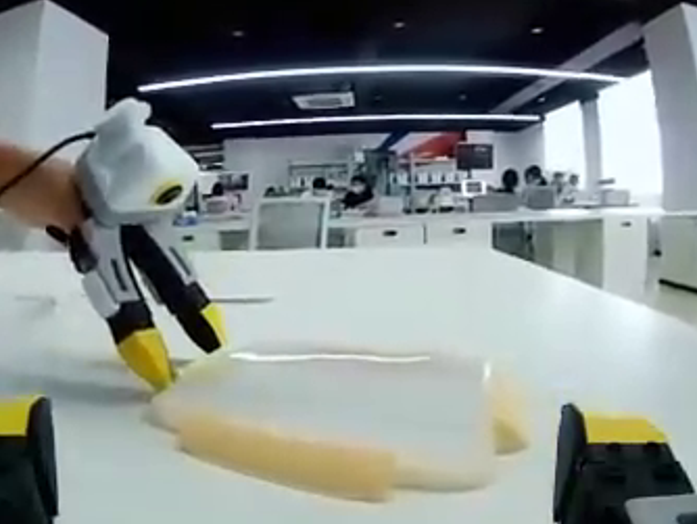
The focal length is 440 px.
camera range to the spot at pixel (38,30)	2.33 m.
the spot at pixel (353,435) compared to the spot at pixel (472,230), nearer	The spot at pixel (353,435).
sensor-to-spot at pixel (389,34) distance	4.03 m.
camera-to-spot at pixel (543,243) distance	3.27 m.
the spot at pixel (476,443) depth value	0.21 m.
distance from camera to the spot at pixel (268,462)	0.19 m.
the spot at pixel (543,243)–the spot at pixel (476,443) distance	3.40 m.
3D distance between the spot at pixel (389,34) and the spot at pixel (38,30)	3.28 m.
